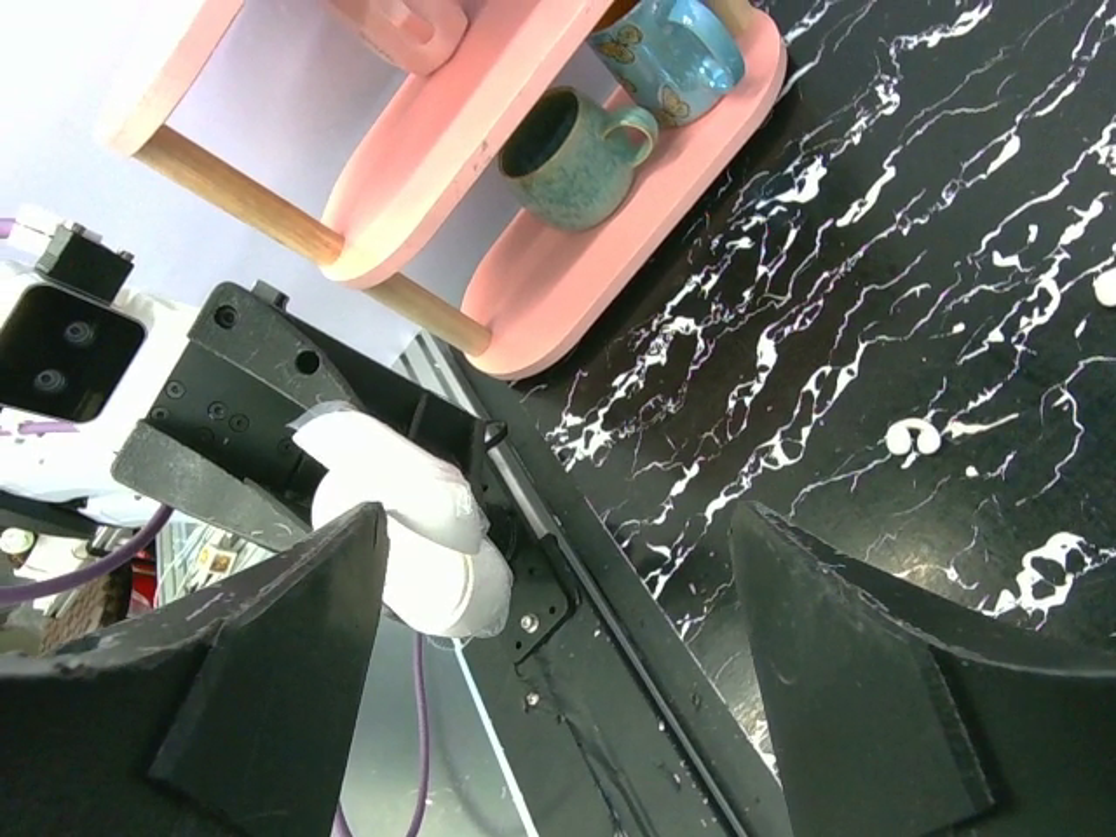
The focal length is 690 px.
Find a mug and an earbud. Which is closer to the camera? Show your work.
Mug: at (567, 161), depth ≈ 53.7 cm
Earbud: at (909, 435), depth ≈ 40.0 cm
Comparison: 40.0 < 53.7
Closer to the camera: earbud
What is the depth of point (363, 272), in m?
0.492
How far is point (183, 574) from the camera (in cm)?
94.9
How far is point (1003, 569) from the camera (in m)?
0.347
